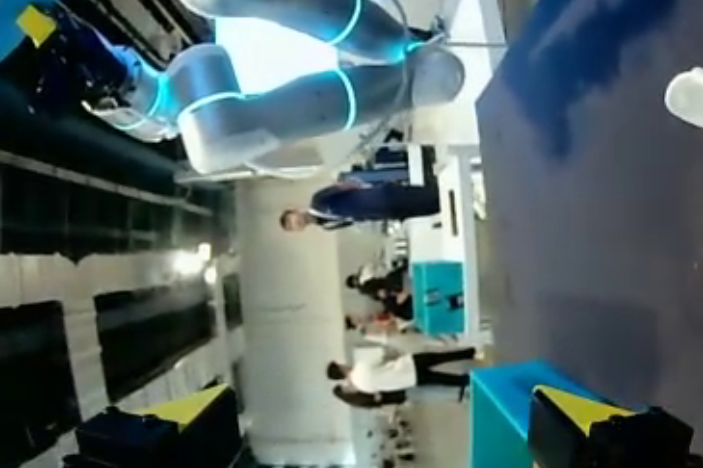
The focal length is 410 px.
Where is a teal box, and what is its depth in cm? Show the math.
Pixel: (438, 282)
Endpoints: (439, 262), (439, 334)
Size in pixels = 334 - 262 = 72 px
Physical size ≈ 28.2 cm
Depth = focal length × physical size / size in pixels = 410 × 28.2 / 72 = 160.6 cm
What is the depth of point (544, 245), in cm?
69.1
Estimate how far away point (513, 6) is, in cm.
239.0
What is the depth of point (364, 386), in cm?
364.1
